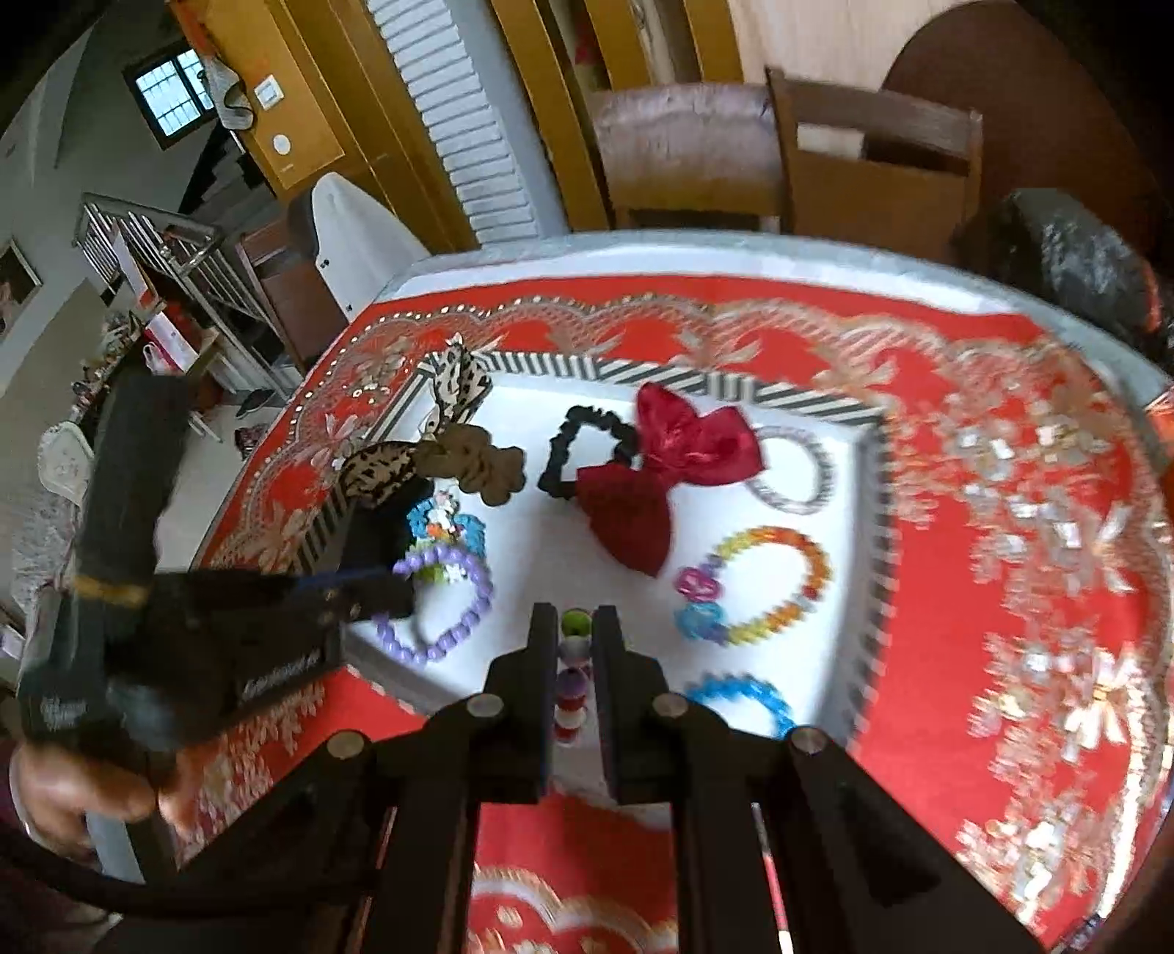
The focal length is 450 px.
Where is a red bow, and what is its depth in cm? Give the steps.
Location: (682, 445)
Edges: (595, 534), (723, 406)
Span in the image = sqrt((723 - 595)**2 + (534 - 406)**2) = 181 px
True span ~ 10.4 cm
Distance = focal length * true span / span in the image = 450 * 10.4 / 181 = 25.9 cm
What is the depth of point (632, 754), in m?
0.072
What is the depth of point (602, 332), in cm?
34.9
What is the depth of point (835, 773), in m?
0.055
